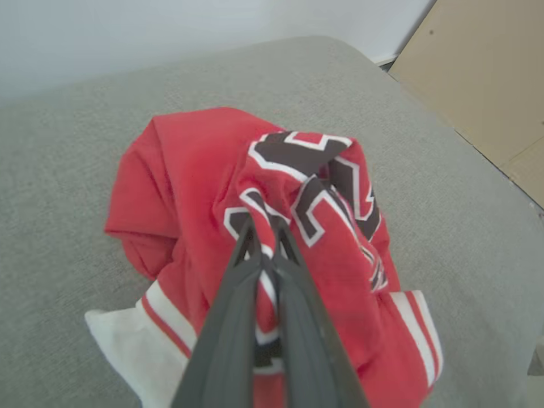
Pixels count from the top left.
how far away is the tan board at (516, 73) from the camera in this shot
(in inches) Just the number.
31.8
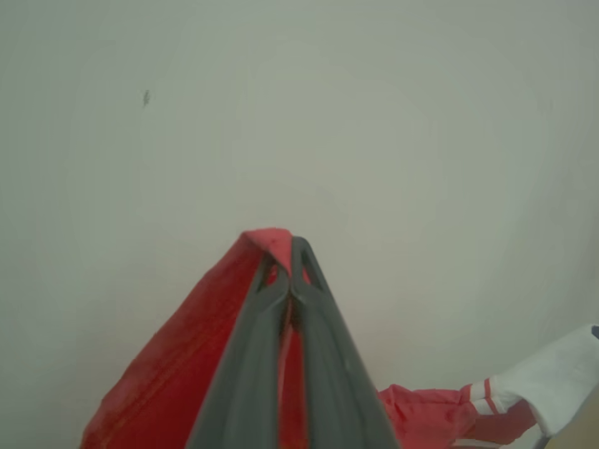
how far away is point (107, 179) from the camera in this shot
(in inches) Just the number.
8.0
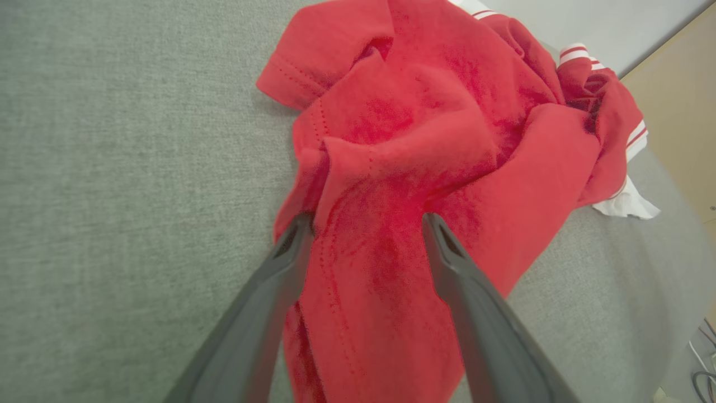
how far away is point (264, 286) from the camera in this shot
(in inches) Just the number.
2.8
